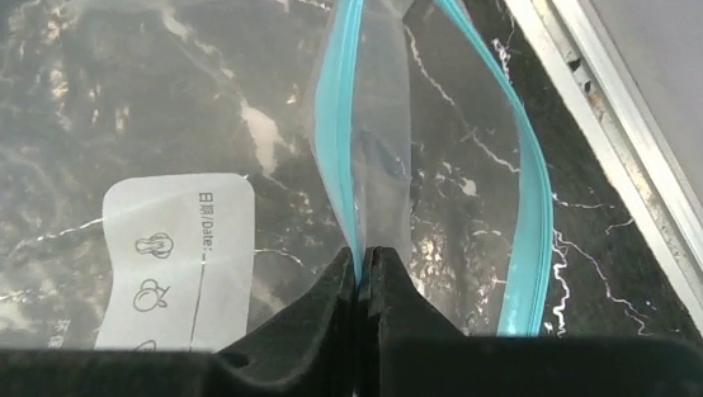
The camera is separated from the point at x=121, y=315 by 223 millimeters.
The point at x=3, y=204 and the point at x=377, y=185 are 143 millimeters apart.
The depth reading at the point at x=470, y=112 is 220 millimeters.
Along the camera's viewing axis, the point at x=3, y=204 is 219 millimeters out.
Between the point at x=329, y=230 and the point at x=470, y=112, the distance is 74 millimeters.
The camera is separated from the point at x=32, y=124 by 216 millimeters.
